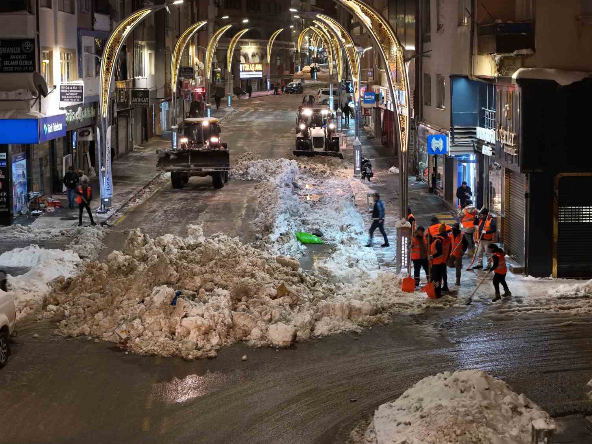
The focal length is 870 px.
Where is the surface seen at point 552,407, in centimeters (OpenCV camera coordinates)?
(370, 268, 1257)

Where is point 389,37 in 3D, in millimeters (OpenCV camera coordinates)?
(2351, -4628, 21923)

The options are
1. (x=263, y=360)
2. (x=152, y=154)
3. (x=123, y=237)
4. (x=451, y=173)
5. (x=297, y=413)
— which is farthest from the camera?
(x=152, y=154)

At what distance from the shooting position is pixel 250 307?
54.7 ft

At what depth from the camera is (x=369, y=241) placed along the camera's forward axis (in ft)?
80.0

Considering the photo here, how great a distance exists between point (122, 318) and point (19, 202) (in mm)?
14710

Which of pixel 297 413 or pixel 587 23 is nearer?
pixel 297 413

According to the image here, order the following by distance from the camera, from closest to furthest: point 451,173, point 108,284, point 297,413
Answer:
1. point 297,413
2. point 108,284
3. point 451,173

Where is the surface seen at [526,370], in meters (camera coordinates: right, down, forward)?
(3.75, 2.42, 14.18)

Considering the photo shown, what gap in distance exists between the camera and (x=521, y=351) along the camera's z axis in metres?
15.2

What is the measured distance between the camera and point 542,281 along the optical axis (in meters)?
20.4

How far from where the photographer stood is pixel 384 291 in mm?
18869

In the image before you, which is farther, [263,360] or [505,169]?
[505,169]

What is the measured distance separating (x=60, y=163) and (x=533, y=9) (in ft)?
68.2

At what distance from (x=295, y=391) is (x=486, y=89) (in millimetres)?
16637

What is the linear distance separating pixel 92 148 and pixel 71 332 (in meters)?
24.9

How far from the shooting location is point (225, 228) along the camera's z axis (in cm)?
2737

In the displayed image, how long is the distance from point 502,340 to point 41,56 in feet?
67.7

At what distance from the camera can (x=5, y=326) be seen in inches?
586

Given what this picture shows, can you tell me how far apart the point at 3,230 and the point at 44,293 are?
914cm

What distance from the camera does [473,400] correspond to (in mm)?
10955

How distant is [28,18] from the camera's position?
1117 inches

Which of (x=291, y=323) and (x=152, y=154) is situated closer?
(x=291, y=323)
